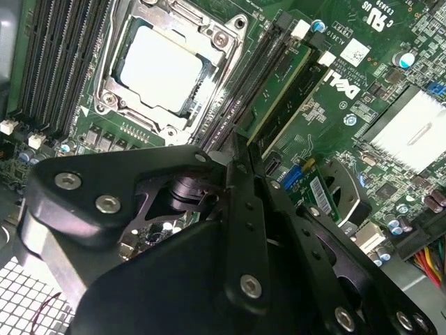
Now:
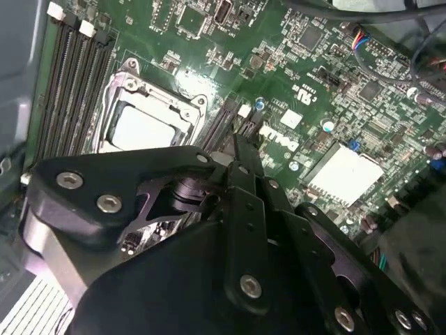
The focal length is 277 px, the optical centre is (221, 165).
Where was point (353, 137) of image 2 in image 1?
[433, 81]
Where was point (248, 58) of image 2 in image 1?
out of view
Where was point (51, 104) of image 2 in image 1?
[41, 23]
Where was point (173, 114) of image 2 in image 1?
[202, 38]
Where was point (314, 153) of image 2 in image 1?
[378, 103]
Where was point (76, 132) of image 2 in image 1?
[73, 68]
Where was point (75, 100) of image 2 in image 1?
[74, 18]
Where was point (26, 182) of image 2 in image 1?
[7, 132]
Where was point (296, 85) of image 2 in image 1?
[368, 2]
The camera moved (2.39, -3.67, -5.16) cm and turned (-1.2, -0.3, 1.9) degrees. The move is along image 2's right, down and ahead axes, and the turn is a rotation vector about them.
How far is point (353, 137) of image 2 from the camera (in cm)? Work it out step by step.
Same point in image 1: (433, 81)
Lens distortion: small
Corrected for the turn = (433, 81) rotated by (1.2, 0.3, -1.9) degrees = (434, 67)
Shift in x = 434 - 353 = 81 px
Pixels from centre = 434 - 221 = 213 px
Depth = (focal length * move right - pixels from centre * move ahead) / shift = (277 * 2.39 - 213 * (-5.16)) / 81 = (662.03 - (-1099.08)) / 81 = 1761.11 / 81 = 21.7 cm
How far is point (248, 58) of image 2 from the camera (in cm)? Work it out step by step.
Same point in image 1: out of view, so can't triangulate
Depth ≈ 19.1 cm
